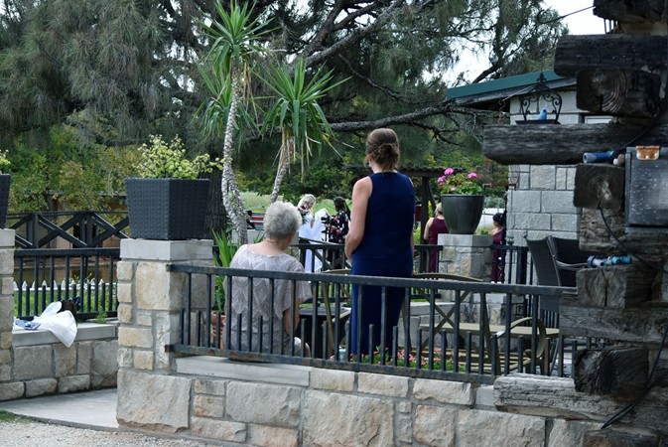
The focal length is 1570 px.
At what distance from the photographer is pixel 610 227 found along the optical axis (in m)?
6.29

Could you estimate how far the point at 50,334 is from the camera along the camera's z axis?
12.6 metres

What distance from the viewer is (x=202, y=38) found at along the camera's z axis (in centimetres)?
2621

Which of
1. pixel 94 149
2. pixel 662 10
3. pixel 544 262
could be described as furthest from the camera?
pixel 94 149

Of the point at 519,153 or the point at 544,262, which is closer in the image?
the point at 519,153

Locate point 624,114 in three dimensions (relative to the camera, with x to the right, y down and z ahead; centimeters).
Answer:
(113, -42, 612)

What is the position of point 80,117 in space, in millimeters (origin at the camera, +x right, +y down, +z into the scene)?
(-4373, -1826, 27139)

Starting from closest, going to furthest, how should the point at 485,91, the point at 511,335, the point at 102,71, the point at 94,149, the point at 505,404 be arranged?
the point at 505,404
the point at 511,335
the point at 485,91
the point at 102,71
the point at 94,149

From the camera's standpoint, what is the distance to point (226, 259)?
14240 mm

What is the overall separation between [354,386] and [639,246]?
3502mm

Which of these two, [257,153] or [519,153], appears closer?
[519,153]

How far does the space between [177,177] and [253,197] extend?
57.7 meters

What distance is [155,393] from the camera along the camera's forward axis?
1052 centimetres

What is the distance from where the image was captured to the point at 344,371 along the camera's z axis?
949 cm

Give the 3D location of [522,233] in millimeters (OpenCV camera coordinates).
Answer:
(2165, 120, 18035)

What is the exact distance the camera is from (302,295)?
33.2 feet

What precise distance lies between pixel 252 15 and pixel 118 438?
58.1 ft

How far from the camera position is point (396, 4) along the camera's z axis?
88.8 ft

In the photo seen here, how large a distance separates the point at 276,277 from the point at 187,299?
3.16ft

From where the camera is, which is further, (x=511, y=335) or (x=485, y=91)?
(x=485, y=91)

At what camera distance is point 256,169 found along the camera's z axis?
2813 cm

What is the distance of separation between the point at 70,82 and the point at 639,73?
2048 cm

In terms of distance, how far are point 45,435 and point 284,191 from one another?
170 ft
